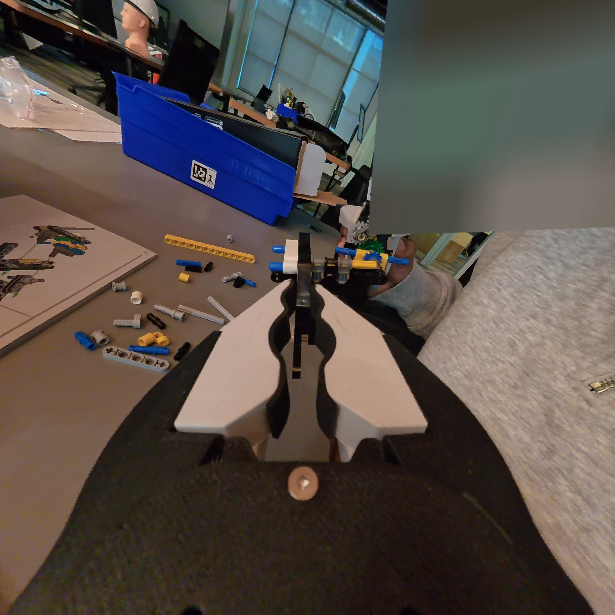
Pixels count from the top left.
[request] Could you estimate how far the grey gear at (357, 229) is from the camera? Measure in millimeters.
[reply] Roughly 190 millimeters from the viewpoint.
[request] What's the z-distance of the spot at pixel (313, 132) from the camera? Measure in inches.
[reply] Maybe 57.2 inches.
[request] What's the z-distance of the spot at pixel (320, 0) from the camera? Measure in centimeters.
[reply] Close to 496.2 centimeters.
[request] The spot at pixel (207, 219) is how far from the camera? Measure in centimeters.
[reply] 37.3 centimeters from the camera.
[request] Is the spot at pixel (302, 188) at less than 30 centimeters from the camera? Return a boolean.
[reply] False
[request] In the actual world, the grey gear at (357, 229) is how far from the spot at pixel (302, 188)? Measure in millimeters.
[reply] About 321 millimeters apart.
